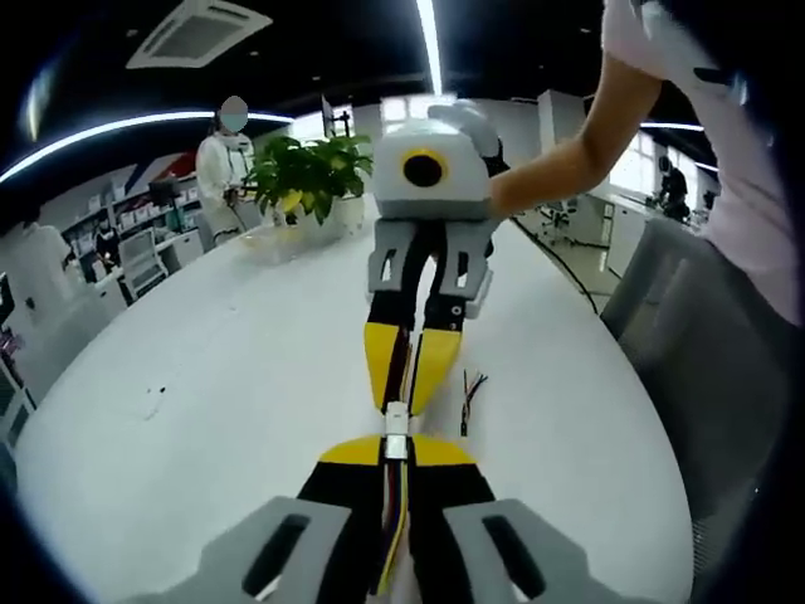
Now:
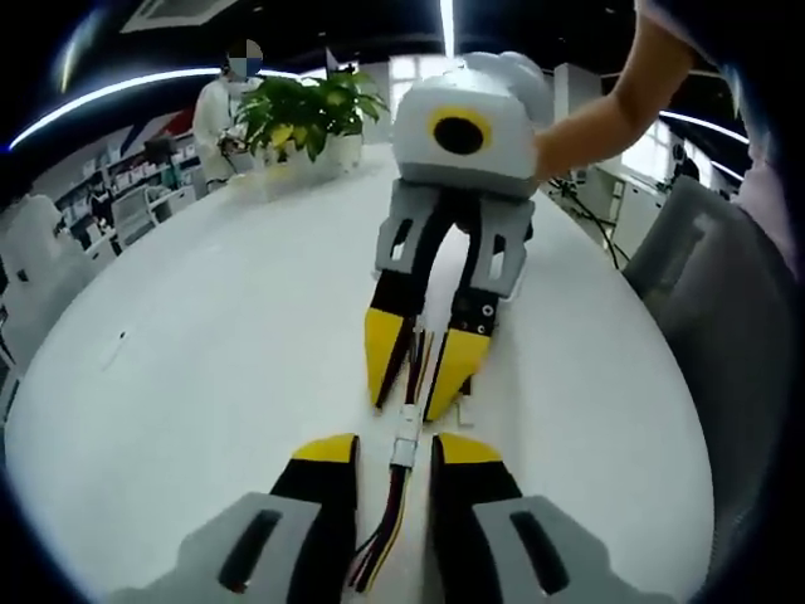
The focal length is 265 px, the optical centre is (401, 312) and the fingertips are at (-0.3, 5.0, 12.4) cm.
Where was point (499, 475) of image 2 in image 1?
[473, 478]
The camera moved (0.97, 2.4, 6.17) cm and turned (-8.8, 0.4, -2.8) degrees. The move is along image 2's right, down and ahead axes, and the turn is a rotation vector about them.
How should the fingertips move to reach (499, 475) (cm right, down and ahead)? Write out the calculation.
In image 1: (473, 478)
Lens distortion: too large to triangulate
Estimated depth ≈ 7.0 cm
Right of the camera ≈ 3.2 cm
Down from the camera ≈ 5.3 cm
From the fingertips = (right, down, depth) − fingertips = (3.2, 5.3, 7.0) − (-0.3, 5.0, 12.4) = (3.5, 0.3, -5.4) cm
Is that point where the fingertips would close? no
